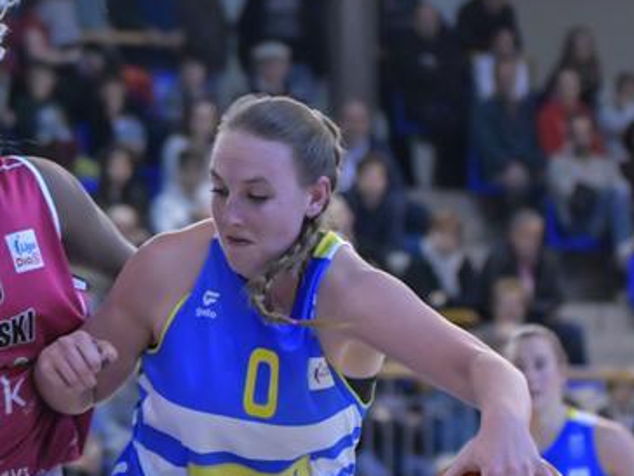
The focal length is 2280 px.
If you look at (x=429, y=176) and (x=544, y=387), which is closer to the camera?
(x=544, y=387)

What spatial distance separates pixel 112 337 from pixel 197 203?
7981 millimetres

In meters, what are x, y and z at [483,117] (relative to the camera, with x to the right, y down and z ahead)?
(1.14, -0.82, 15.75)

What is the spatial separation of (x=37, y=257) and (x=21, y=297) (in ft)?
0.40

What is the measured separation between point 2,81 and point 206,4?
2.25 metres

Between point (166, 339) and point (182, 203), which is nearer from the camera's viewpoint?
point (166, 339)

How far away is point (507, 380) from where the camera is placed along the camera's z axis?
485 centimetres

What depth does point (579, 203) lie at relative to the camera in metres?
15.3

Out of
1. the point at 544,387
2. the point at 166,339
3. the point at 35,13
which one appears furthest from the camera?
the point at 35,13

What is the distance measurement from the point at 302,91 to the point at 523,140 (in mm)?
1555

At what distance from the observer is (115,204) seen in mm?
12862

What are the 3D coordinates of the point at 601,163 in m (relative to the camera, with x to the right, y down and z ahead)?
(1.94, -0.51, 15.75)

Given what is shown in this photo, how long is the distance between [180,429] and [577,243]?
34.3 feet

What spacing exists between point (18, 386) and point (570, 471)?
3434 millimetres

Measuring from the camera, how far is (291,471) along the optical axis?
5.07 metres

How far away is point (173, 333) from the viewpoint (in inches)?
200

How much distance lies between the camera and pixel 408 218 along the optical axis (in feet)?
46.8

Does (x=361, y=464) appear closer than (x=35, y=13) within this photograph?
Yes

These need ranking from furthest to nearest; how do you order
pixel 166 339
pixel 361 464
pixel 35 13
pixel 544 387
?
pixel 35 13
pixel 361 464
pixel 544 387
pixel 166 339

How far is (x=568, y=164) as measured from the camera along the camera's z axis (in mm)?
15594

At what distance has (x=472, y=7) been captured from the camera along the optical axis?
17.0 meters

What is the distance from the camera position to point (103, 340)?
16.6 ft

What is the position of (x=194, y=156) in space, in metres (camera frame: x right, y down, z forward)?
(-0.72, -0.48, 13.38)
